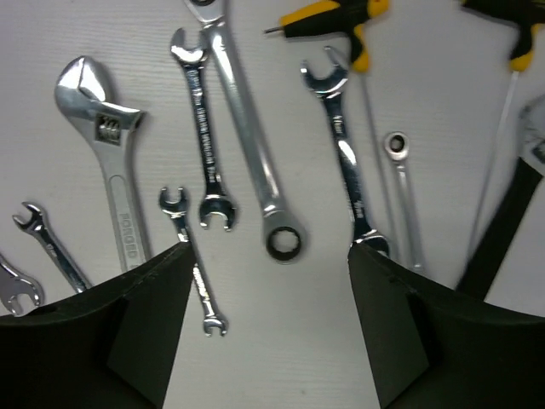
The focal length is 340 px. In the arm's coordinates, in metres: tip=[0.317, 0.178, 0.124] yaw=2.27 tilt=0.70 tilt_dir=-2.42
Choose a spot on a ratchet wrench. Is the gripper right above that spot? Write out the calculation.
Ratchet wrench: pixel (255, 145)
Going straight down, the gripper lands at: (275, 206)
Gap right in the picture ≈ -0.015 m
Gap up in the picture ≈ 0.048 m
Picture right, in the arm's axes = (cos(yaw), sin(yaw)) = (cos(2.27), sin(2.27)) = (-0.644, 0.765)
Picture up, in the arm's axes = (-sin(yaw), cos(yaw)) = (-0.765, -0.644)
Move = gap right * picture right + gap up * picture up = -0.015 * (-0.644, 0.765) + 0.048 * (-0.765, -0.644) = (-0.027, -0.042) m
Goal = tip + move = (0.317, 0.178) + (-0.027, -0.042) = (0.290, 0.136) m
Length of the move = sqrt((-0.027)^2 + (-0.042)^2) = 0.050 m
Lined up (within 0.02 m)? 0.050 >= 0.02, so no
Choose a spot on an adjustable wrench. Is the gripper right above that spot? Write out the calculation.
Adjustable wrench: pixel (115, 178)
Going straight down, the gripper lands at: (275, 206)
Gap right in the picture ≈ -0.128 m
Gap up in the picture ≈ 0.024 m
Picture right, in the arm's axes = (cos(yaw), sin(yaw)) = (cos(2.27), sin(2.27)) = (-0.644, 0.765)
Picture up, in the arm's axes = (-sin(yaw), cos(yaw)) = (-0.765, -0.644)
Move = gap right * picture right + gap up * picture up = -0.128 * (-0.644, 0.765) + 0.024 * (-0.765, -0.644) = (0.064, -0.113) m
Goal = tip + move = (0.317, 0.178) + (0.064, -0.113) = (0.381, 0.065) m
Length of the move = sqrt(0.064^2 + (-0.113)^2) = 0.130 m
Lined up (within 0.02 m)? 0.130 >= 0.02, so no
